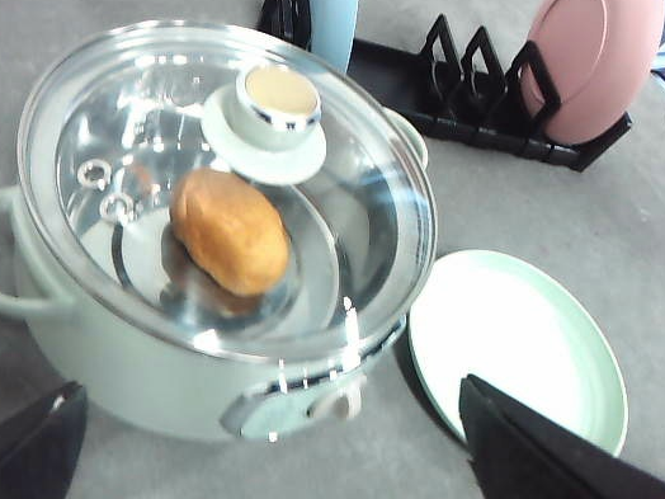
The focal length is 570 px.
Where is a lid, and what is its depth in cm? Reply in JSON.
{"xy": [142, 108], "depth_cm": 38.6}
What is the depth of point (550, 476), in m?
0.09
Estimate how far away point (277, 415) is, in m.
0.32
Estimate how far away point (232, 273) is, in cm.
36.8
